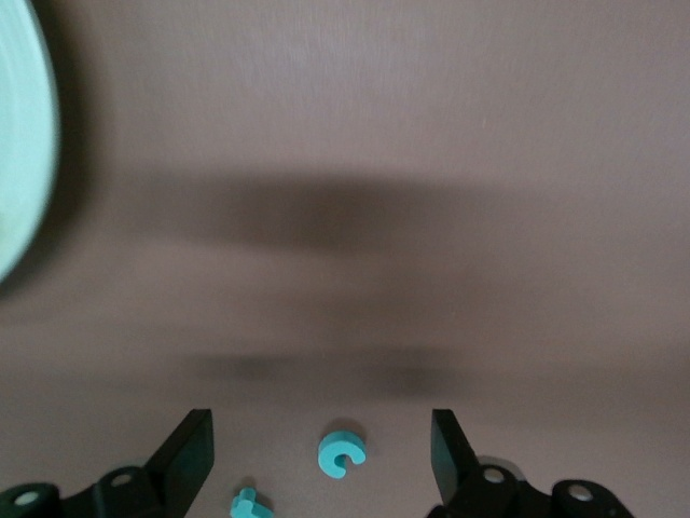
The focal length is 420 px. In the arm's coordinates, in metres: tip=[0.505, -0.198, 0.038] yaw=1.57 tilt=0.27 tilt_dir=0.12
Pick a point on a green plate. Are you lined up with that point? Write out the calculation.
Green plate: pixel (27, 86)
Going straight down, the gripper lands at: (324, 357)
Offset right in the image: about -0.098 m
Offset up in the image: about 0.126 m
Image right, in the arm's axes = (cos(yaw), sin(yaw)) = (cos(1.57), sin(1.57)) = (0.001, 1.000)
Image up, in the arm's axes = (-sin(yaw), cos(yaw)) = (-1.000, 0.001)
Move = offset right * image right + offset up * image up = -0.098 * (0.001, 1.000) + 0.126 * (-1.000, 0.001) = (-0.126, -0.098) m
Goal = tip + move = (0.505, -0.198) + (-0.126, -0.098) = (0.379, -0.296) m
Distance to move = sqrt((-0.126)^2 + (-0.098)^2) = 0.160 m
Lined up (within 0.02 m)? 0.160 >= 0.02, so no
